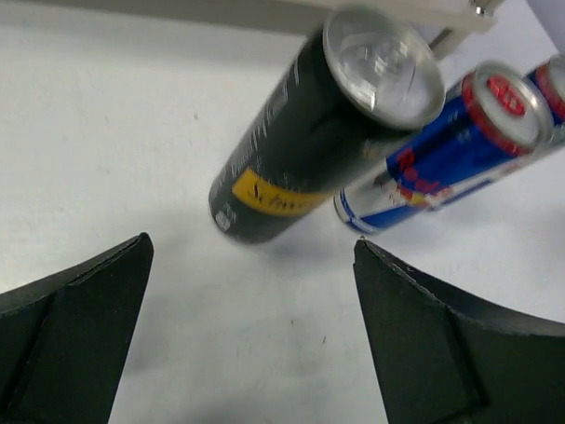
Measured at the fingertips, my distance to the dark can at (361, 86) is 0.07 metres.
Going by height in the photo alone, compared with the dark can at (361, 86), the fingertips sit lower.
